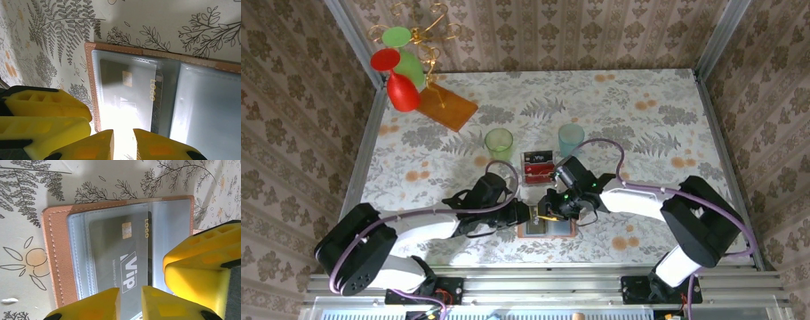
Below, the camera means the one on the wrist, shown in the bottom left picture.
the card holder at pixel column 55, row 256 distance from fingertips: 4.8 centimetres
